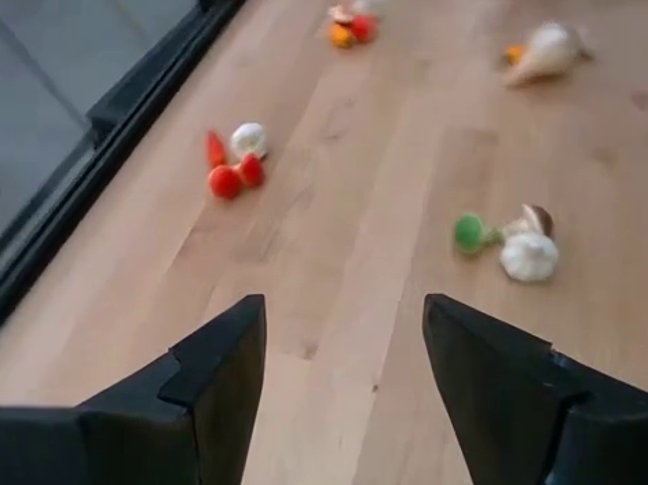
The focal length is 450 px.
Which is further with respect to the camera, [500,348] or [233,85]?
[233,85]

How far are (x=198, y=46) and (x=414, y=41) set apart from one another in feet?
0.84

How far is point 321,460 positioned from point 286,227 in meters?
0.18

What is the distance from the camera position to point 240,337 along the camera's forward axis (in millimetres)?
80

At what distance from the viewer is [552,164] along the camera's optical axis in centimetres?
38.5

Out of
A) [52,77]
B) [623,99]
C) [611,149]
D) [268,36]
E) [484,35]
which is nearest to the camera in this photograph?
[611,149]

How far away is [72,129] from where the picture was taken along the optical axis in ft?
6.57

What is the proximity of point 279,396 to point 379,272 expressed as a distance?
0.382ft

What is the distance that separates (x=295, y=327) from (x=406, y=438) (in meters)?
0.10

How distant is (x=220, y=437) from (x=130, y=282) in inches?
12.93

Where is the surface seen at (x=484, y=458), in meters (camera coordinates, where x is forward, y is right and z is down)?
(0.080, 0.029, 0.039)

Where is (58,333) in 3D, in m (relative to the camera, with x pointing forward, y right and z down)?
(0.344, -0.212, 0.072)

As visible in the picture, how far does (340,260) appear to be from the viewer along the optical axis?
353 millimetres

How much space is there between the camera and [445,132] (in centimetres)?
42.1

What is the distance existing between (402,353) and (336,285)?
0.07 metres

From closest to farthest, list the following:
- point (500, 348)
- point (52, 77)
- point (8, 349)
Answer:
point (500, 348) → point (8, 349) → point (52, 77)

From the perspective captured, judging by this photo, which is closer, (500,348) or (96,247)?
(500,348)

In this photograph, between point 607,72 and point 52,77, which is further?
point 52,77

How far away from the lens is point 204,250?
0.37 metres

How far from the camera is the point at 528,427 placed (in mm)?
67

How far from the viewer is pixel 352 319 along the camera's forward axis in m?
0.32

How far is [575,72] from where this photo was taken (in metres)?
0.45

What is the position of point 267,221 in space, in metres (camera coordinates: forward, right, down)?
(0.384, -0.049, -0.018)
